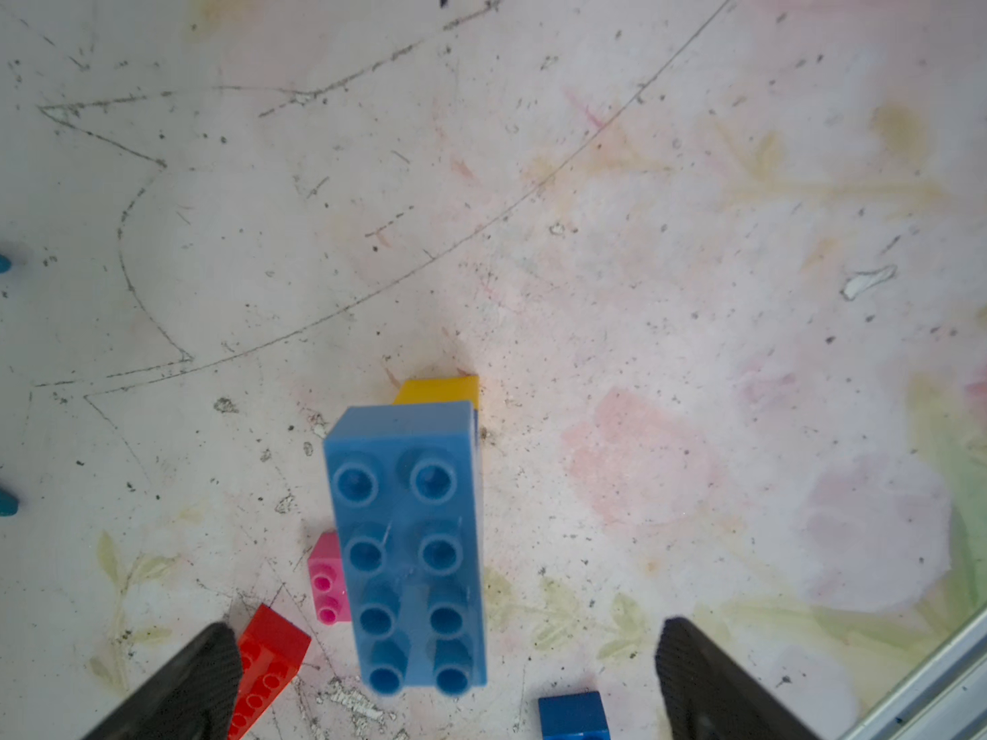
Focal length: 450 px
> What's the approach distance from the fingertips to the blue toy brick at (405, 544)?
0.012 m
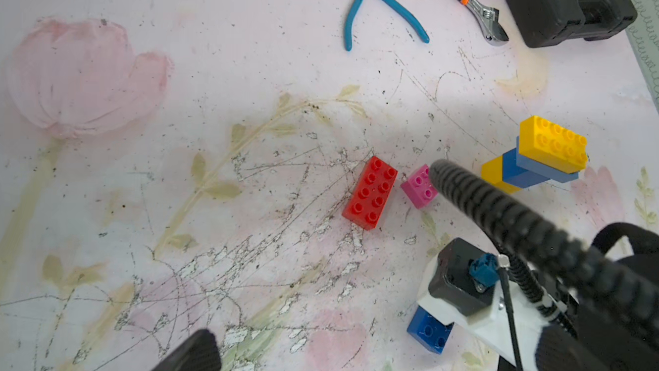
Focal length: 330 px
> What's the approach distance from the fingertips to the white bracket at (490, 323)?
0.076 m
